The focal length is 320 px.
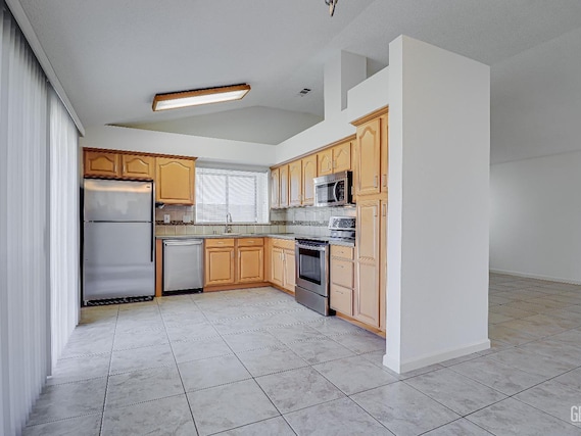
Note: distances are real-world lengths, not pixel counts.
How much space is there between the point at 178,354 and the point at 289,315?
1532 mm

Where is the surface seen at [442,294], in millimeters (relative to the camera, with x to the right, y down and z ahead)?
(1258, 634, 2701)

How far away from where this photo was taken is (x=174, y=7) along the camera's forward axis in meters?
2.12

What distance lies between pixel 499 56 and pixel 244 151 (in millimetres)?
3826

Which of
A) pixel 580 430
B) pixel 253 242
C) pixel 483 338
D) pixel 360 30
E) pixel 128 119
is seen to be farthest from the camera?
pixel 253 242

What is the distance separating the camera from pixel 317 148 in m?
4.64

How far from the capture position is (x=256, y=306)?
4.29 metres

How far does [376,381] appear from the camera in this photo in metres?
2.32

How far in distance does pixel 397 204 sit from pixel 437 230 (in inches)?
17.9

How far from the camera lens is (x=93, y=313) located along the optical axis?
12.9 feet

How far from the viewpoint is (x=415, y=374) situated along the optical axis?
2438 mm

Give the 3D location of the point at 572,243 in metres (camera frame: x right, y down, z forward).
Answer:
(5.14, 0.47, 6.00)

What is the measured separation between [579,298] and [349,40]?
16.3 feet

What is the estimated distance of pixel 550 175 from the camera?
20.7 ft

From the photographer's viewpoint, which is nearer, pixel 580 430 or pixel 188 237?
pixel 580 430

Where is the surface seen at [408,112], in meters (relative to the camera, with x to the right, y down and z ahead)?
(0.91, -0.81, 2.52)

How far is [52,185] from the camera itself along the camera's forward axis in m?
2.69

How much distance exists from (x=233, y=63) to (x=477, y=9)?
241 cm

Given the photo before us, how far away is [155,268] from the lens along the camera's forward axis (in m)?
4.70

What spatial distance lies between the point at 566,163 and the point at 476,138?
4719 millimetres

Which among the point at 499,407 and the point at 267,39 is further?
the point at 267,39

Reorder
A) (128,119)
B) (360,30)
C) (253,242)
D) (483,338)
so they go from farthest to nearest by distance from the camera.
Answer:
(253,242) → (128,119) → (360,30) → (483,338)
